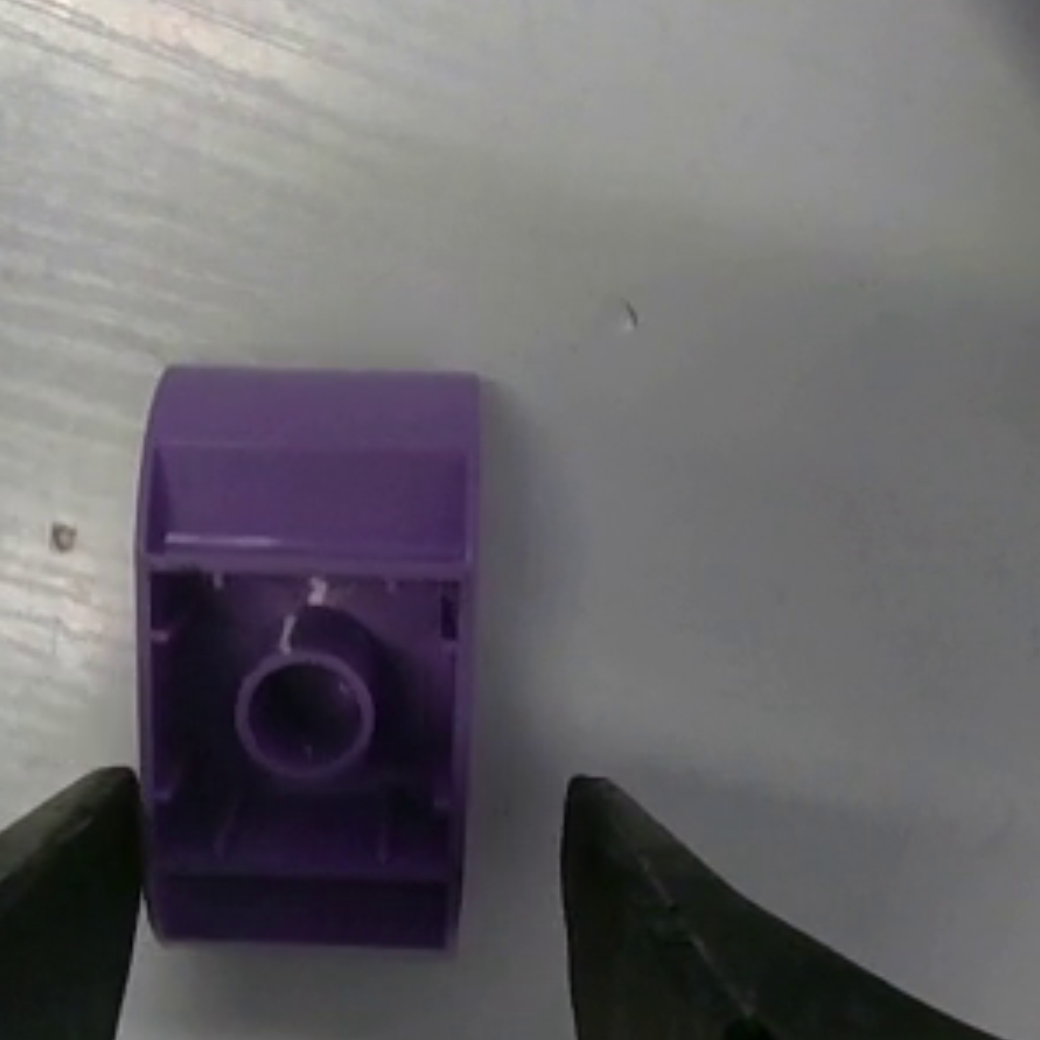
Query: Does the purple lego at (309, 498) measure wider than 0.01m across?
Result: Yes
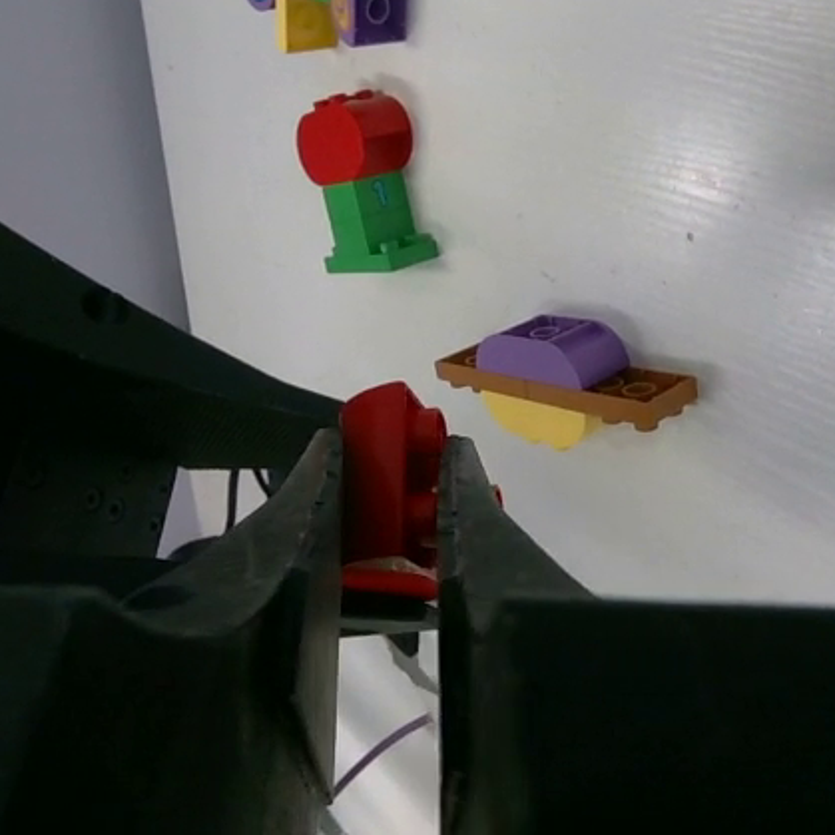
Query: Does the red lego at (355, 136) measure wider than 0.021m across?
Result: Yes
